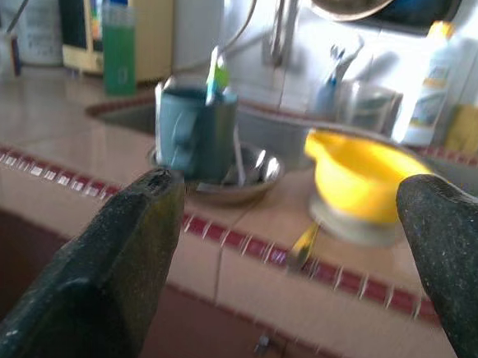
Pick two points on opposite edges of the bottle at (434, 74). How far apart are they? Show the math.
True size ≈ 22.5 cm
Edge pixels: (410, 144), (452, 24)
Apparent size = √((452 − 410)² + (144 − 24)²) = 127 px
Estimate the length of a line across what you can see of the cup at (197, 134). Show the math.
True size ≈ 7.4 cm
Edge pixels: (155, 132), (232, 136)
Apparent size = √((232 − 155)² + (136 − 132)²) = 77 px
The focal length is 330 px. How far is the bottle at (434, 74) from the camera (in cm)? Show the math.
Depth = focal length × true size / apparent size = 330 × 22.5 / 127 = 58.5 cm
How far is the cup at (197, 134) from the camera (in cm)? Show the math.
Depth = focal length × true size / apparent size = 330 × 7.4 / 77 = 31.7 cm
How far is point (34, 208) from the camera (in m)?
0.366
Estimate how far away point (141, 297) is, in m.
0.069
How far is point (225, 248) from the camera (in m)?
0.281
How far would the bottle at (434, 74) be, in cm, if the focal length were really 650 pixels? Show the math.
Depth = focal length × true size / apparent size = 650 × 22.5 / 127 = 115.2 cm
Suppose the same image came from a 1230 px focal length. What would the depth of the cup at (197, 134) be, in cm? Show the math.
Depth = focal length × true size / apparent size = 1230 × 7.4 / 77 = 118.2 cm
